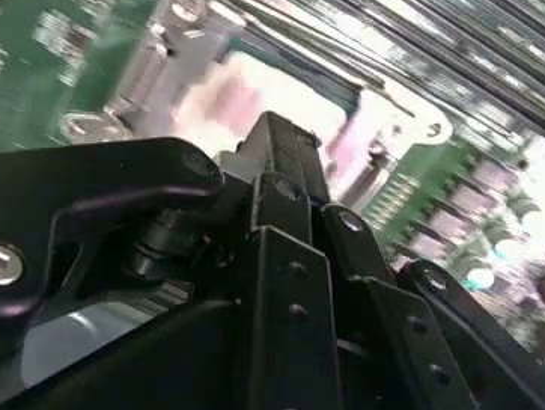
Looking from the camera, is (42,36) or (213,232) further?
(42,36)

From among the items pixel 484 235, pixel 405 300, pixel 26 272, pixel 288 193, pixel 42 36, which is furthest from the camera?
pixel 484 235

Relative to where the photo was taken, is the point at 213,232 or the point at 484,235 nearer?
the point at 213,232

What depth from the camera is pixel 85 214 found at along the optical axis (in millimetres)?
87

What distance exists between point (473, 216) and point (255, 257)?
130mm

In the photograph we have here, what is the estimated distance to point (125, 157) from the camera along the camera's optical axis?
101 mm

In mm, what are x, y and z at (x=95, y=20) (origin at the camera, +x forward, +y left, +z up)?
(166, 51, 53)

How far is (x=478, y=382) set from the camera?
4.13 inches

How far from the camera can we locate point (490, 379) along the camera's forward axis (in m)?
0.10

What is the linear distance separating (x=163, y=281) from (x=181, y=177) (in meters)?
0.02

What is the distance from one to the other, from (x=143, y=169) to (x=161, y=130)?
0.08m

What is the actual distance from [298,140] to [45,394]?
104 millimetres

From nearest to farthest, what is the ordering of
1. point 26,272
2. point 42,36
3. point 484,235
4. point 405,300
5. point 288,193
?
1. point 26,272
2. point 405,300
3. point 288,193
4. point 42,36
5. point 484,235

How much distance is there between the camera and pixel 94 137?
0.18 meters

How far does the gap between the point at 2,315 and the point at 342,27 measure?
0.13 meters

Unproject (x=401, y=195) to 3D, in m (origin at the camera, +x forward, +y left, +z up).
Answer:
(0.199, -0.042, 0.003)

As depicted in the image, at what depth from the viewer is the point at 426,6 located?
0.540 feet

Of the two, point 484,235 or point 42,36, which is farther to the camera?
point 484,235

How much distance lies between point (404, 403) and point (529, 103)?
12.8cm

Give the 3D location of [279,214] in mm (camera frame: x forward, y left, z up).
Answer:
(114, -1, -2)

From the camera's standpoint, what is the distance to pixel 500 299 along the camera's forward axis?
22.3 centimetres

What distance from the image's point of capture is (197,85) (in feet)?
0.56

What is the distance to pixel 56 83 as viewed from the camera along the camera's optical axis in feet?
0.57
